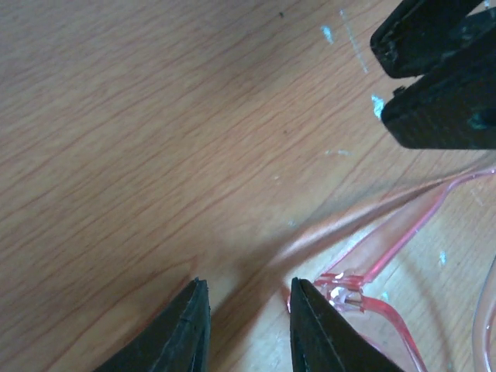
Lining my fingers up with the sunglasses seen at (346, 287) takes a sideways move of 3.8 centimeters right.
The approach-axis offset between the TCP and the sunglasses seen at (346, 287) is 1.9 centimeters.
